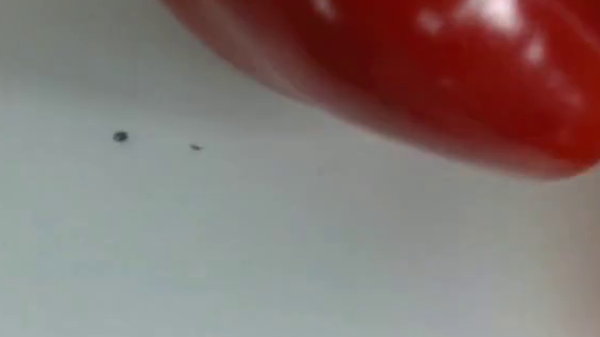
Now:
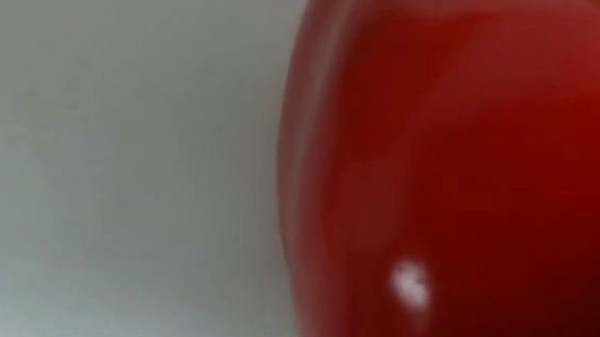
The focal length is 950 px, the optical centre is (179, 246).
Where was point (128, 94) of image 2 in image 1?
out of view
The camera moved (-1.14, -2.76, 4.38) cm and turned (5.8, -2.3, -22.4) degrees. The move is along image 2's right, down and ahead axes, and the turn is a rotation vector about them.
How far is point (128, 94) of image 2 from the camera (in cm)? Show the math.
In image 1: out of view, so can't triangulate
Depth ≈ 15.1 cm
